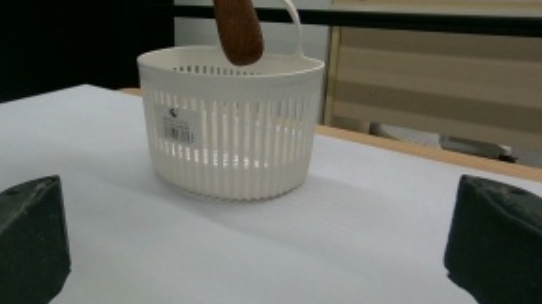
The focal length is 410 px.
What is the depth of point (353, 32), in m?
1.40
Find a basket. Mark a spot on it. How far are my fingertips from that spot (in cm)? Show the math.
Where the fingertips would meet: at (252, 188), depth ≈ 11.2 cm
Basket: at (231, 113), depth ≈ 29.1 cm
Forward = object depth - fingertip depth = 29.1 - 11.2 = 17.9 cm
Right of the fingertips ≈ -0.1 cm
Down from the fingertips ≈ -4.3 cm
Distance = √(forward² + right² + down²) = √(17.9² + (-0.1)² + (-4.3)²) = 18.4 cm
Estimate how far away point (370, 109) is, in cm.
147.1
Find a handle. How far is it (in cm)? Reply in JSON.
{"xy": [237, 19], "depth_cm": 26.3}
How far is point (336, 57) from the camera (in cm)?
147.1
